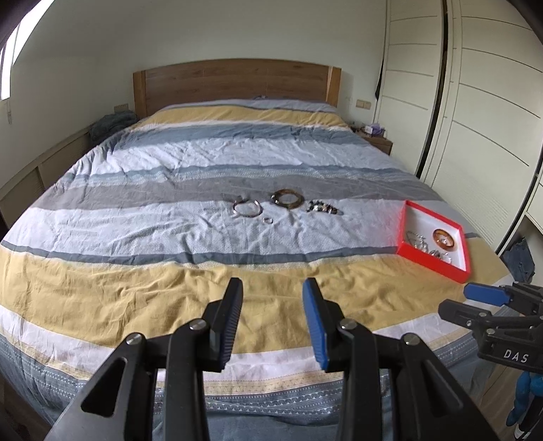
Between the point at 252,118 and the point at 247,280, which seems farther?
the point at 252,118

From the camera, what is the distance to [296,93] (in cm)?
166.4

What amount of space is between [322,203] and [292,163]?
283 millimetres

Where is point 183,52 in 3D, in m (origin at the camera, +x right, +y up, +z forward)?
(-0.746, 1.429, 1.314)

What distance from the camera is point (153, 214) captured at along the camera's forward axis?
1.540 ft

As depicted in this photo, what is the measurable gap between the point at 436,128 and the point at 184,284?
1.804 meters

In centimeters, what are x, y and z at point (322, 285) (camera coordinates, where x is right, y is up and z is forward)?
(8.7, -11.0, 35.1)

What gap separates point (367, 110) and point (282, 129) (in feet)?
4.333

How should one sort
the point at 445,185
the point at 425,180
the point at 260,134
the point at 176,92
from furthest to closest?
the point at 176,92 > the point at 425,180 > the point at 445,185 > the point at 260,134

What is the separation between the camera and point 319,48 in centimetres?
146.8

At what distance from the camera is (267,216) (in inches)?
19.71

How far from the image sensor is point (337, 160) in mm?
837

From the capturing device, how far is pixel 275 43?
1409 millimetres

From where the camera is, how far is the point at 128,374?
4.6cm

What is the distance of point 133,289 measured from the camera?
0.980 feet

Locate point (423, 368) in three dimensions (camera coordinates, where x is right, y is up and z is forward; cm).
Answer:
(5.0, -4.8, 4.6)

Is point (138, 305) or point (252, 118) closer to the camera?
point (138, 305)

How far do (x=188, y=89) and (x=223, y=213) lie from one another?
1608 mm

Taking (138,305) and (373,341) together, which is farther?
(138,305)

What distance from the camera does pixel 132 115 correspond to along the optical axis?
1.485 metres

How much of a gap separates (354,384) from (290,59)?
2.067 meters

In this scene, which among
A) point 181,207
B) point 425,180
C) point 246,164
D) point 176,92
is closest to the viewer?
point 181,207

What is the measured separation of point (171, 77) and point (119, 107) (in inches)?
23.61
